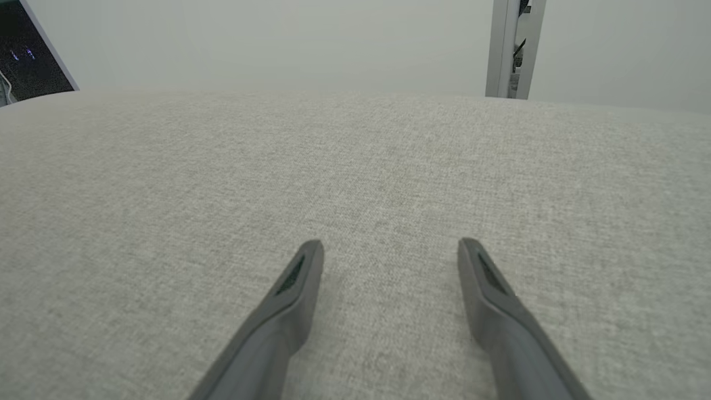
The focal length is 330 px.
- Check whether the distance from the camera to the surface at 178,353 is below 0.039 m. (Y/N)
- N
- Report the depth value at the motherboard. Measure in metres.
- I can't spot any motherboard.
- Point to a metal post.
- 508,24
